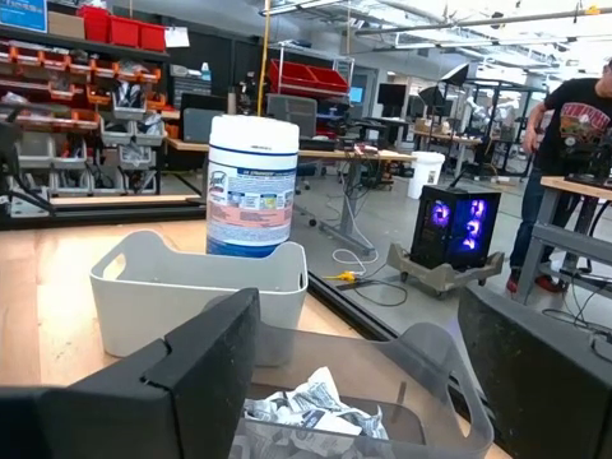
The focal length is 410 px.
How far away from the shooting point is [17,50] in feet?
6.486

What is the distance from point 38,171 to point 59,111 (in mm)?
322

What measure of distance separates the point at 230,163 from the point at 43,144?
2063mm

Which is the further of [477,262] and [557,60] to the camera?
[557,60]

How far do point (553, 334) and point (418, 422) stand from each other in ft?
1.107

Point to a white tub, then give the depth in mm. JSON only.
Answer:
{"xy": [251, 188], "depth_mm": 493}

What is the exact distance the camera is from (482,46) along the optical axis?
5292 millimetres

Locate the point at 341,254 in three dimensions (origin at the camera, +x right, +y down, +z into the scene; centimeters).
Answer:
(27.8, 19.6, 326.8)

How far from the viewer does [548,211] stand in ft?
7.138

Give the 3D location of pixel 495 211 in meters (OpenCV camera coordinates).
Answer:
(1.330, -0.130, 2.864)

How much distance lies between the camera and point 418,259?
288.5 centimetres

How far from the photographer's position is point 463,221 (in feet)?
8.949

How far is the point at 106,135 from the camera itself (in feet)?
7.198

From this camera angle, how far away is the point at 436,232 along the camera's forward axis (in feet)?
9.001

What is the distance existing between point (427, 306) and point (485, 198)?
84.2 centimetres

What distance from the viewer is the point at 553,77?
16.939ft

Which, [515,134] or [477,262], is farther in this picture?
[515,134]

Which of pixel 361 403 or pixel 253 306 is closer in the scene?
pixel 253 306
